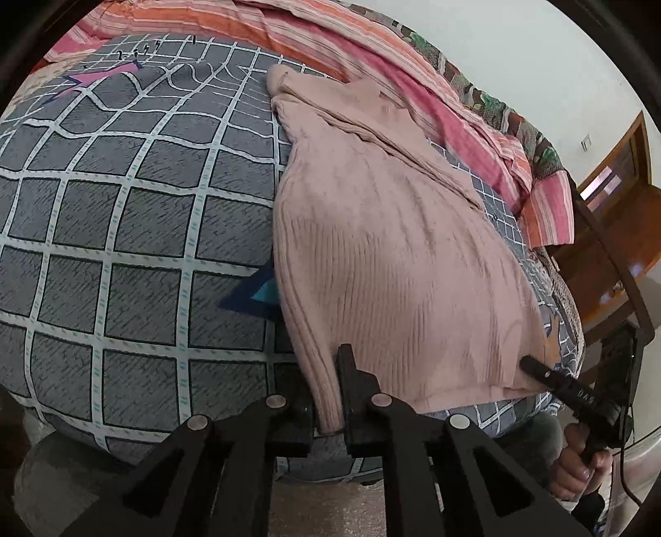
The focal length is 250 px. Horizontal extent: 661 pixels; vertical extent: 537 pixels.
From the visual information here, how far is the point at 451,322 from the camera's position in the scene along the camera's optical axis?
15.9 centimetres

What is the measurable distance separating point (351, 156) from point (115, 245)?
18.3 cm

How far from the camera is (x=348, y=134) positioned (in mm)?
238

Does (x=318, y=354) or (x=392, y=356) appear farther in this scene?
(x=392, y=356)

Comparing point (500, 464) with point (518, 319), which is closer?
point (500, 464)

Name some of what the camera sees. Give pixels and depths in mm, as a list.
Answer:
- pale pink ribbed knit sweater (384, 256): 139 mm
- grey checked bedspread (124, 248): 85 mm

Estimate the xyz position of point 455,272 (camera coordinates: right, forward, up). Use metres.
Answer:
(0.097, 0.175, 0.011)

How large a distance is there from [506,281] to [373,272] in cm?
18.8

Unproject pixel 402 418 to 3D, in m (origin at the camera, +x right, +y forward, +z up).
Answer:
(0.024, 0.069, -0.041)

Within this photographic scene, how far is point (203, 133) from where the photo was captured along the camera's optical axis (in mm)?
125

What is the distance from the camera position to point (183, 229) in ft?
0.330

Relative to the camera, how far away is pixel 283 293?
10.3 centimetres

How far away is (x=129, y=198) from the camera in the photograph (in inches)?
3.47

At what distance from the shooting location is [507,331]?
198 millimetres

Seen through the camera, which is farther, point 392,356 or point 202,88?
point 202,88

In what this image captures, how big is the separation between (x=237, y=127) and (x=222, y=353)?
0.150 m

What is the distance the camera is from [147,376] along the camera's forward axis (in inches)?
3.06

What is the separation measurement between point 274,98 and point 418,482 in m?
0.311
